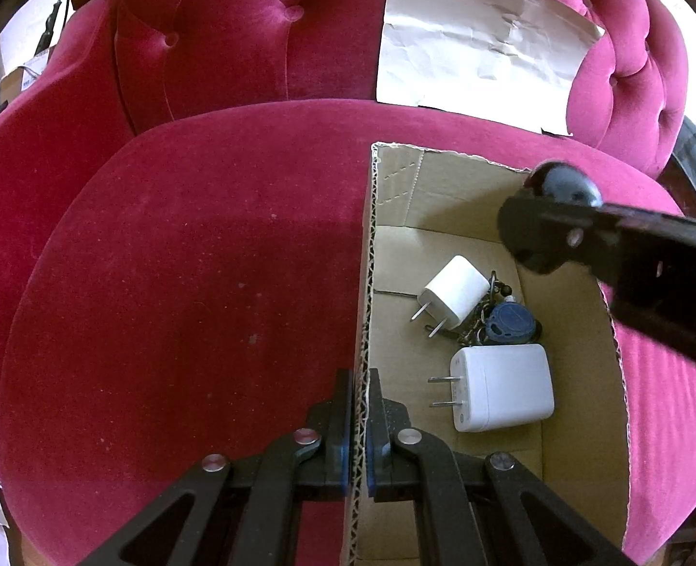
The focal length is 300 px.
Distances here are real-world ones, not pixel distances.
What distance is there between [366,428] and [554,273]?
143 millimetres

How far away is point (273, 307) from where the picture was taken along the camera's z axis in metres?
0.174

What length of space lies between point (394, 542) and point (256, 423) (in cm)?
9.4

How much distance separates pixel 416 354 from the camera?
0.157m

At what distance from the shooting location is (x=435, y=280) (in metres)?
0.153

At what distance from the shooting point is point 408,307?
17.2cm

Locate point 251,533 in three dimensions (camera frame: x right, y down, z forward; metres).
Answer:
(-0.021, 0.051, 0.042)

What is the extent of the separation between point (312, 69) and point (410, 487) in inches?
17.13

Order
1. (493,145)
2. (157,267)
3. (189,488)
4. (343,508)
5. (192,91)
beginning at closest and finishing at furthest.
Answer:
(189,488), (343,508), (157,267), (493,145), (192,91)

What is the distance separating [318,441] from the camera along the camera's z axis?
7.7cm

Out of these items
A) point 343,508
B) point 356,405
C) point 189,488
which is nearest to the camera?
point 189,488

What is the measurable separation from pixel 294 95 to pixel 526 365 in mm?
414

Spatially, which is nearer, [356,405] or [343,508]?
[356,405]

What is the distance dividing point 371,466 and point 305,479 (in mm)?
18

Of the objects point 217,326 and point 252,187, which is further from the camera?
point 252,187

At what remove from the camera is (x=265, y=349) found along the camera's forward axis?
0.159 m

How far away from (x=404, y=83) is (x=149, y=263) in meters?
0.357

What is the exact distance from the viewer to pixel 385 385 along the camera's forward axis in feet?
0.486

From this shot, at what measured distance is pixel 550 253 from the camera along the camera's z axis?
88 mm

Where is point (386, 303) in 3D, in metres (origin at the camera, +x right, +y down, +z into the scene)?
(0.023, 0.012, 0.173)

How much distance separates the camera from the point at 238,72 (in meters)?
0.319

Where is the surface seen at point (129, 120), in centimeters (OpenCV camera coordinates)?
(-36.5, -27.7, 34.0)

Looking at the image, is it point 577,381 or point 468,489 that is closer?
point 468,489
